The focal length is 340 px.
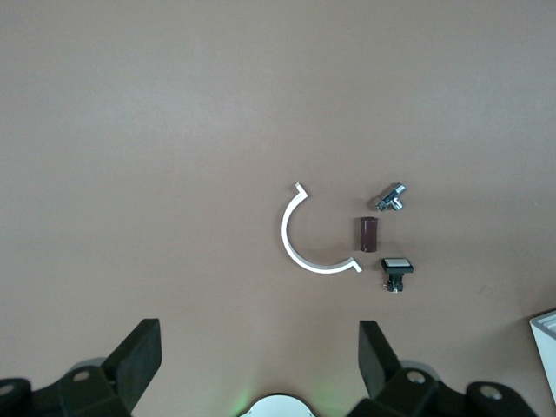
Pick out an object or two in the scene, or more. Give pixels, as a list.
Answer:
- cabinet (547, 343)

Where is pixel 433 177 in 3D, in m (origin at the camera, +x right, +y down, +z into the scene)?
(0.278, -0.063, 0.610)

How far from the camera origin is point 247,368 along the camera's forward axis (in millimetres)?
697

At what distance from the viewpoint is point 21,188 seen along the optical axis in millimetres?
635

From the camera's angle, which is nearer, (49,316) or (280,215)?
(280,215)

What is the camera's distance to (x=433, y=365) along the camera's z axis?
68.3 cm

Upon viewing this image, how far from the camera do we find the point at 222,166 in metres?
0.616

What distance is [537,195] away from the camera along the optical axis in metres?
0.611

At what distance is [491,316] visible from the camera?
65.9 centimetres

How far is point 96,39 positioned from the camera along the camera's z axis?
0.579 metres

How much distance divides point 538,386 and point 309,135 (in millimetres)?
691

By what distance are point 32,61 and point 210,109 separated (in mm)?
324

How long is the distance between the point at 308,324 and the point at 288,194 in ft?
0.873

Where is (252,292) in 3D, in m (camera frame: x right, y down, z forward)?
(-0.056, 0.158, 0.663)

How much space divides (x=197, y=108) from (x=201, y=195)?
156 millimetres

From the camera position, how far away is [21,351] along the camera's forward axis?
0.703 meters

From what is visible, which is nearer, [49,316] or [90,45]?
[90,45]

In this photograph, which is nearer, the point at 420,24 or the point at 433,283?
the point at 420,24
